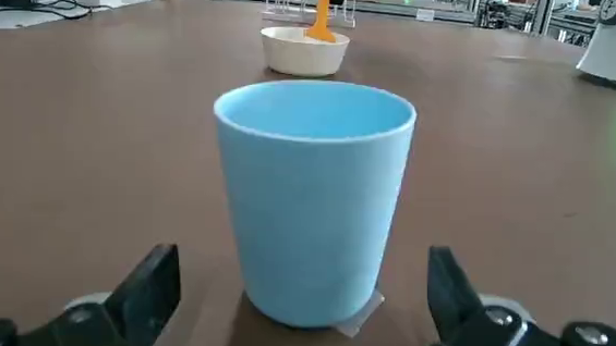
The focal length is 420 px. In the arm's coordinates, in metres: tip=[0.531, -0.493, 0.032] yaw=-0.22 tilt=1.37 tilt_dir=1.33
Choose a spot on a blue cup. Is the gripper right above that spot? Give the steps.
Blue cup: pixel (313, 200)
Where the gripper would land: (300, 323)
Error right in the picture ≈ 0.001 m
Error up in the picture ≈ -0.013 m, after correcting for the viewing angle (in raw pixels, the point is above the landing spot)
Picture right, in the arm's axes = (cos(yaw), sin(yaw)) = (cos(-0.22), sin(-0.22)) = (0.976, -0.218)
Picture up, in the arm's axes = (-sin(yaw), cos(yaw)) = (0.218, 0.976)
Move = error right × picture right + error up × picture up = 0.001 × (0.976, -0.218) + (-0.013) × (0.218, 0.976) = (-0.002, -0.013) m
New position = tip + move = (0.531, -0.493) + (-0.002, -0.013) = (0.529, -0.506) m
Distance to move = √((-0.002)² + (-0.013)²) = 0.013 m
Lined up (within 0.02 m)? 0.013 < 0.02, so yes
